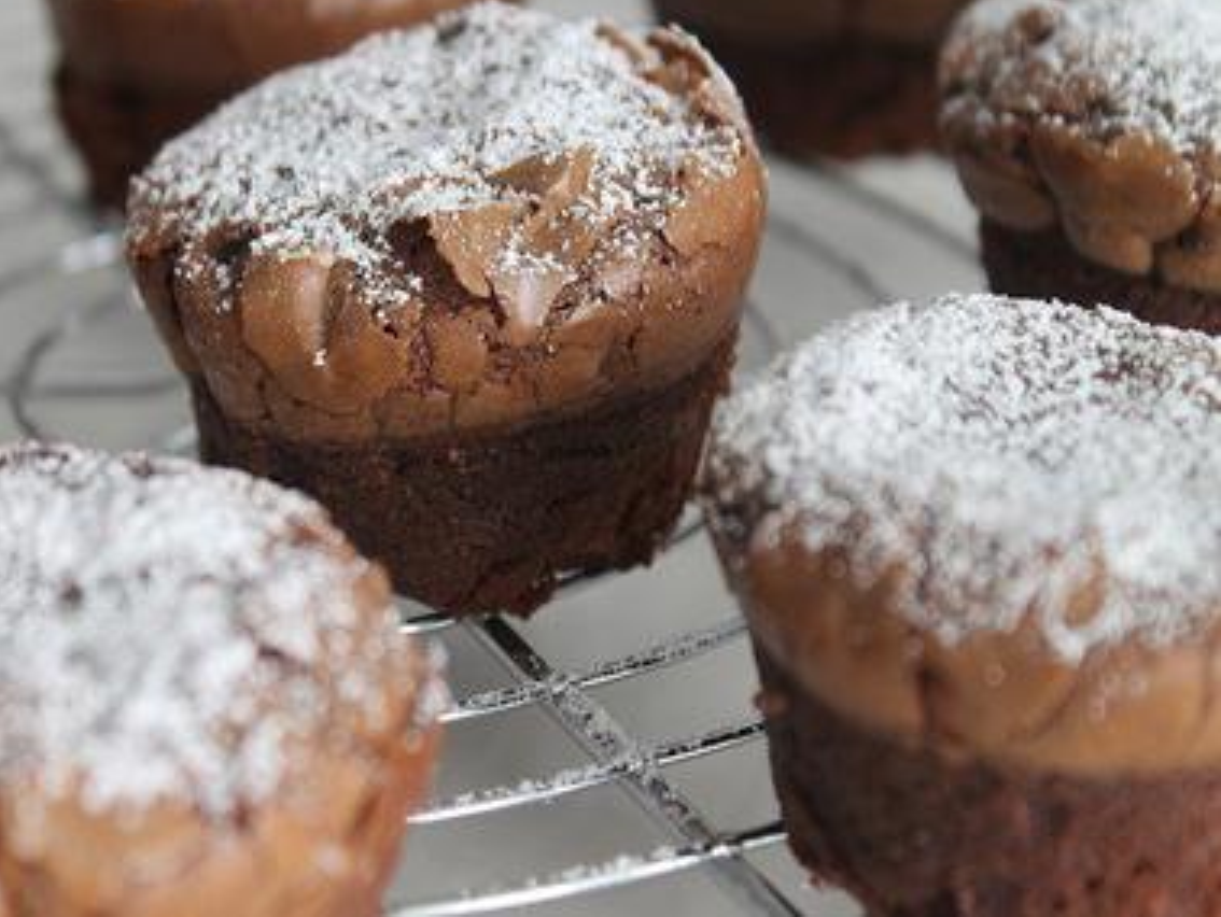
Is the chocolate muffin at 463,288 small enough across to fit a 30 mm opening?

nope

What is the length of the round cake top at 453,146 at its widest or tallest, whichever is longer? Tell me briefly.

Somewhere around 68 mm.

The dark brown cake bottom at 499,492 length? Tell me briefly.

Best guess, 55 mm.

